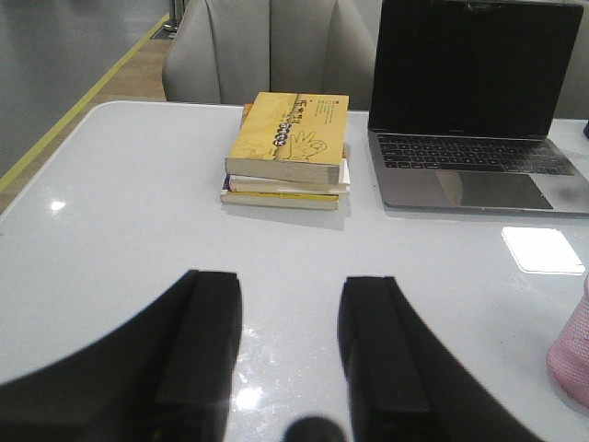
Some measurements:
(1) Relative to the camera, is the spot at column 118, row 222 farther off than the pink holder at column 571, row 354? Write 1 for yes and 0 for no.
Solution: 1
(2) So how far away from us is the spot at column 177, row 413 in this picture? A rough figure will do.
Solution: Roughly 7 cm.
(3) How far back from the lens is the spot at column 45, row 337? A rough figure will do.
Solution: Roughly 42 cm.
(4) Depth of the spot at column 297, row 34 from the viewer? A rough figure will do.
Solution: Roughly 104 cm.
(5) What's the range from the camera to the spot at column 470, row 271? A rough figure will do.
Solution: Roughly 51 cm.
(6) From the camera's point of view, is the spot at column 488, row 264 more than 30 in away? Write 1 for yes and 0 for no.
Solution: 0
